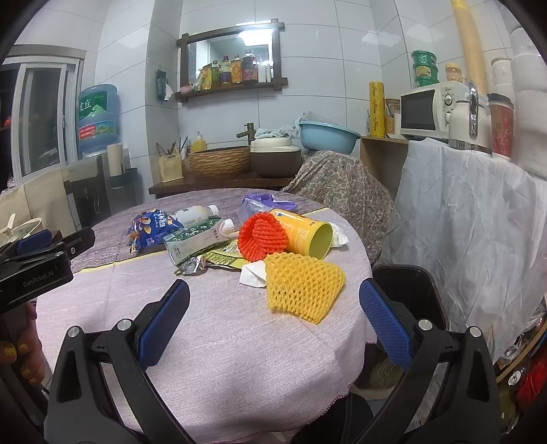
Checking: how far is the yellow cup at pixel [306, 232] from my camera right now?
12.6 inches

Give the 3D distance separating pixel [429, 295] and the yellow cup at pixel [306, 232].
17.6 inches

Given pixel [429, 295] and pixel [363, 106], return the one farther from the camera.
pixel [363, 106]

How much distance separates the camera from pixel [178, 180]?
44.5 inches

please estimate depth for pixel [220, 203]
25.5 inches

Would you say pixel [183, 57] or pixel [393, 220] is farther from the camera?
pixel [183, 57]

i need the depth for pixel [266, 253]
12.6 inches

